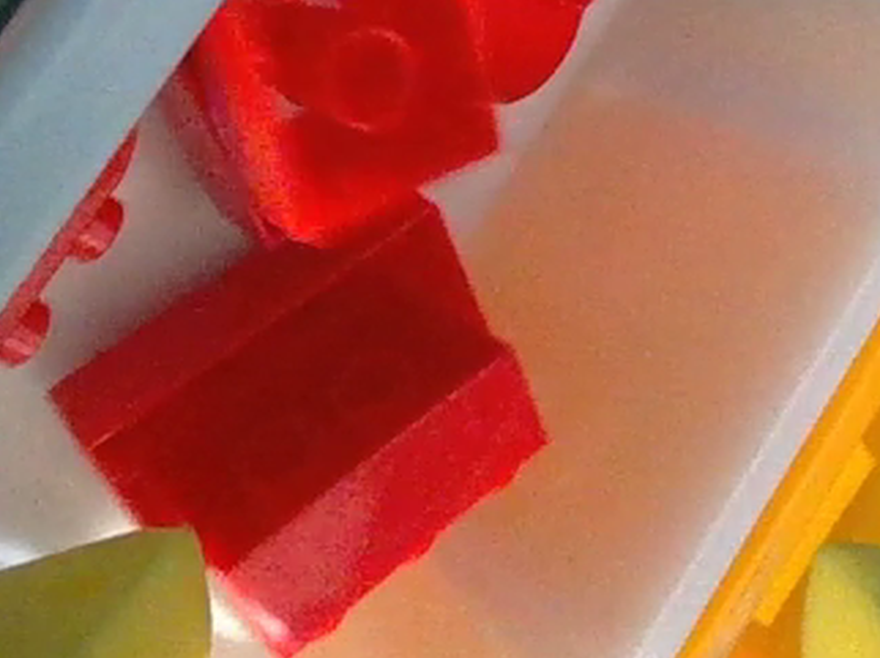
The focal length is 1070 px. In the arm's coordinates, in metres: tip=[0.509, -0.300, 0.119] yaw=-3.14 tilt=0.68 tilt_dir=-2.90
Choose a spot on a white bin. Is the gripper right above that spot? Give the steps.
White bin: at (706, 233)
Going straight down, the gripper lands at: (123, 266)
Error right in the picture: about 0.080 m
Error up in the picture: about 0.002 m
Picture right, in the arm's axes = (cos(yaw), sin(yaw)) = (cos(-3.14), sin(-3.14)) = (-1.000, -0.002)
Picture up, in the arm's axes = (-sin(yaw), cos(yaw)) = (0.002, -1.000)
Move = error right * picture right + error up * picture up = 0.080 * (-1.000, -0.002) + 0.002 * (0.002, -1.000) = (-0.080, -0.002) m
New position = tip + move = (0.509, -0.300) + (-0.080, -0.002) = (0.429, -0.302) m
Length of the move = sqrt((-0.080)^2 + (-0.002)^2) = 0.080 m
Lined up (within 0.02 m)? 0.080 >= 0.02, so no
